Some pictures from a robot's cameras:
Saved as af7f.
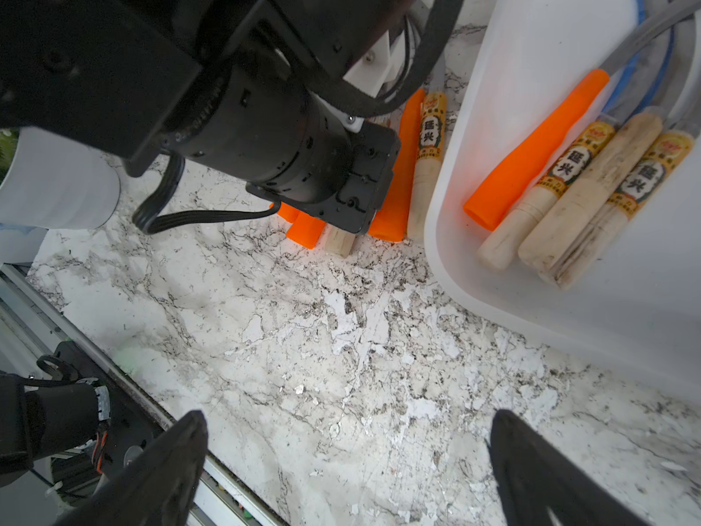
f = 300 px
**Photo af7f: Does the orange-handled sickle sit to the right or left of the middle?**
Right

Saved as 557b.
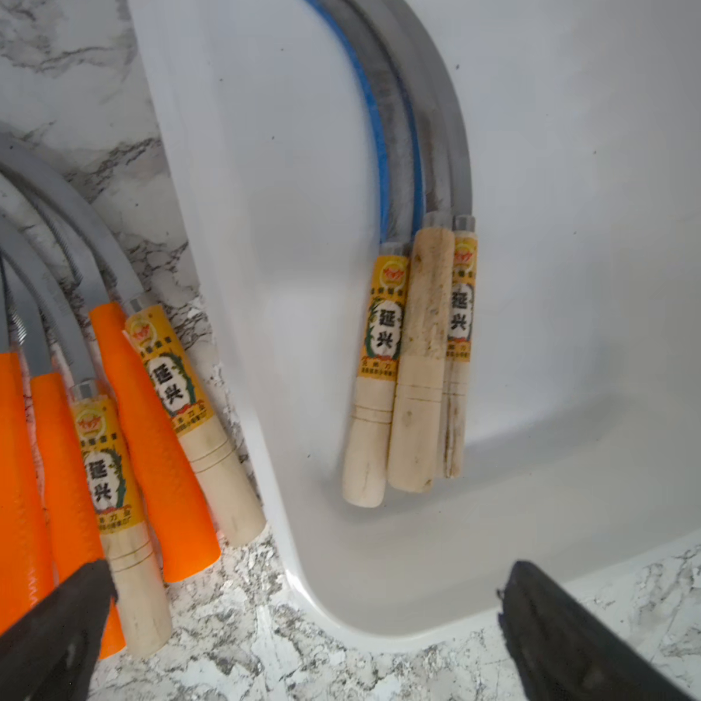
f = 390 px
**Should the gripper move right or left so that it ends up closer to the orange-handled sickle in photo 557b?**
Left

